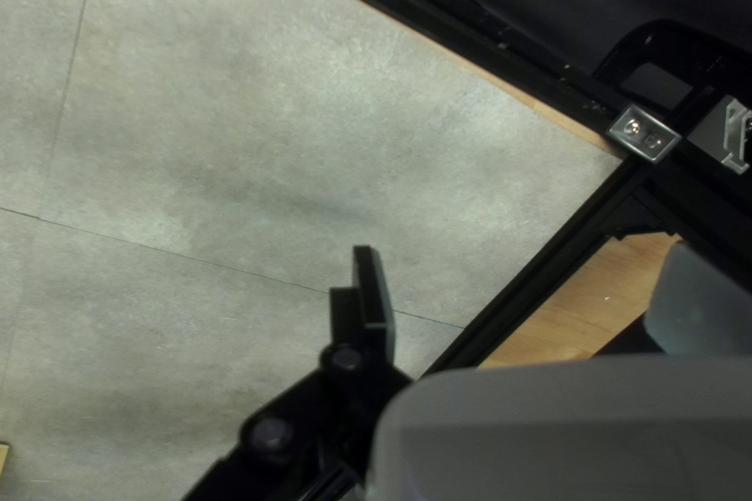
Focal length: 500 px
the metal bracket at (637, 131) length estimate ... 3.4 centimetres
